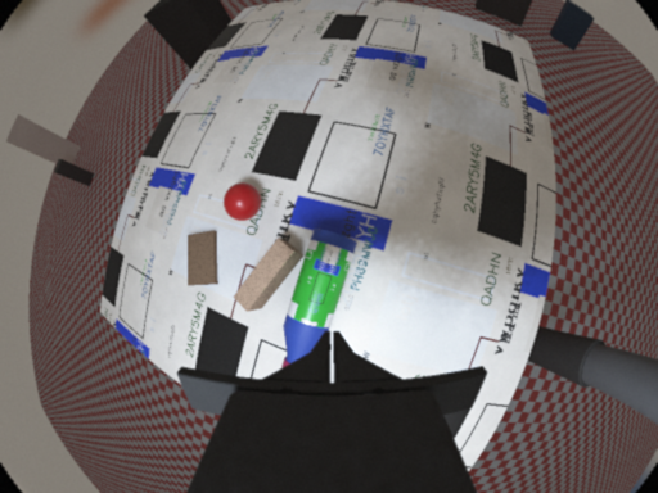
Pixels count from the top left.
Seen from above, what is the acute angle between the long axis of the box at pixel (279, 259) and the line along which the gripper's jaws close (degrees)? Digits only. 50
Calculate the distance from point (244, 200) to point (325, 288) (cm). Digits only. 16.0
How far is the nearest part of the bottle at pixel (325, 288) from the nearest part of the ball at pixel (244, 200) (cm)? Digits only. 9.2
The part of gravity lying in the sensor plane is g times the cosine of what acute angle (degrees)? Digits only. 77
